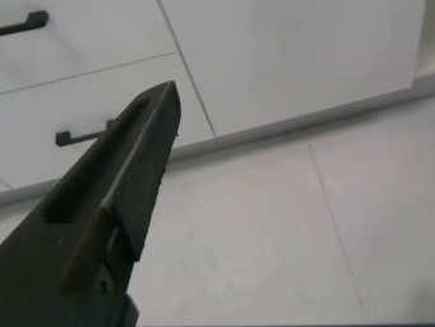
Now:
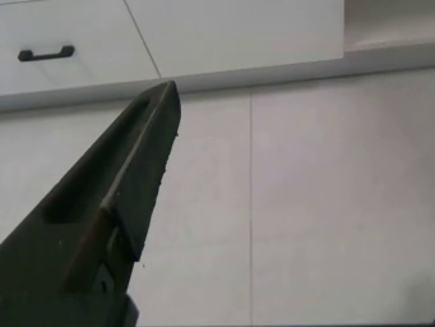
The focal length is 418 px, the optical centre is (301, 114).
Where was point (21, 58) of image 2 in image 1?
[58, 142]
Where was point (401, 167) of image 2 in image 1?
out of view
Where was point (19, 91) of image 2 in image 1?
[51, 177]
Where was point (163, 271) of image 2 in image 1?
out of view
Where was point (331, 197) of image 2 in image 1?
[432, 241]
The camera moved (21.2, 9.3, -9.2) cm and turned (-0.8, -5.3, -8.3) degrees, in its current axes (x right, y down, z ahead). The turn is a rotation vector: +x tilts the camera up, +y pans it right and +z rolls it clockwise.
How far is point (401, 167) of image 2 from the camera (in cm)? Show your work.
Same point in image 1: out of view, so can't triangulate
Estimated depth ≈ 85.9 cm
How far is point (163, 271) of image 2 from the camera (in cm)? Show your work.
Same point in image 1: out of view, so can't triangulate
Estimated depth ≈ 75.0 cm
